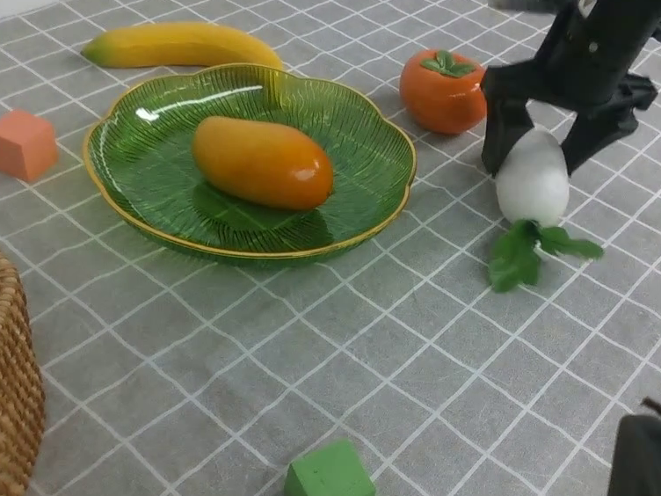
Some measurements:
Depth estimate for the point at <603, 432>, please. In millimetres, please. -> 516 millimetres
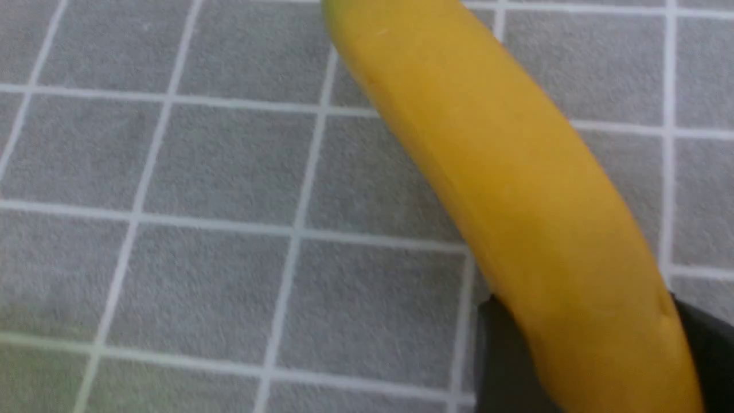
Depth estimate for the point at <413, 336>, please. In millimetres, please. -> 135 millimetres
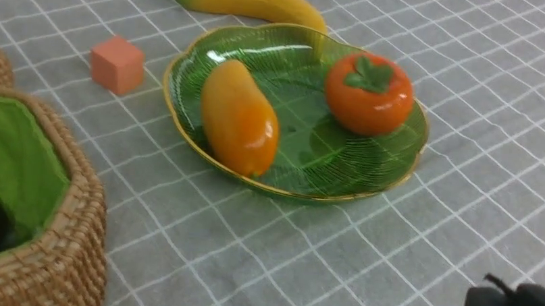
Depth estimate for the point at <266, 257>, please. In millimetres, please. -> 509 millimetres
